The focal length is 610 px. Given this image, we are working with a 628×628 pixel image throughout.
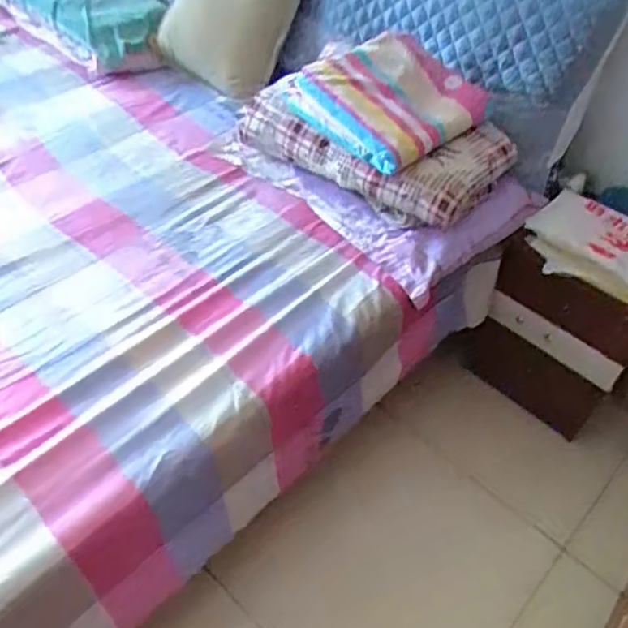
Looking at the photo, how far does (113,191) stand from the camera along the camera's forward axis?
127.5 centimetres

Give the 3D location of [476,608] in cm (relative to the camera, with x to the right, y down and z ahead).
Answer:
(38.8, 70.3, 146.3)

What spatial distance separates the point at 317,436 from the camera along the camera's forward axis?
1226mm

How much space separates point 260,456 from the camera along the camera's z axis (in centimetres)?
107.6

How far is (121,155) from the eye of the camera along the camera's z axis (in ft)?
4.01

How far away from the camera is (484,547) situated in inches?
58.72

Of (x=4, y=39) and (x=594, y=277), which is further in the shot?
(x=594, y=277)

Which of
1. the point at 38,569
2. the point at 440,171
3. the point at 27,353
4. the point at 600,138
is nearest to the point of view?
the point at 38,569

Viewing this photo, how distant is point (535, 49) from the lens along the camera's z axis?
135.1 centimetres

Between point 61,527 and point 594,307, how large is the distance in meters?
1.17

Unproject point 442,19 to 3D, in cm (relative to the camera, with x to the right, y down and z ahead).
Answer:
(31.2, -71.3, 148.6)

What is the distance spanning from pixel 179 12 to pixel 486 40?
0.81m

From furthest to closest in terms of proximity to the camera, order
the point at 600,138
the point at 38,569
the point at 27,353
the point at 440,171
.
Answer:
the point at 600,138 → the point at 440,171 → the point at 27,353 → the point at 38,569

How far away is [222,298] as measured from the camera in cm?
113.7

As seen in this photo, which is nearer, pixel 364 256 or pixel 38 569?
pixel 38 569

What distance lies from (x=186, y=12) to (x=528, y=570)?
5.469 ft

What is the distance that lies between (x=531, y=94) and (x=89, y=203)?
989mm

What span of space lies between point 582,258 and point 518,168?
0.27 m

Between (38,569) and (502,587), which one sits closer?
(38,569)

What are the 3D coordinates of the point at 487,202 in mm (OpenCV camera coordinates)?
(381, -245, 1348)

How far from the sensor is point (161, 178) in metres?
1.30

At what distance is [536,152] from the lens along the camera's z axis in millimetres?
1431

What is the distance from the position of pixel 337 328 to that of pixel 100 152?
1.919ft
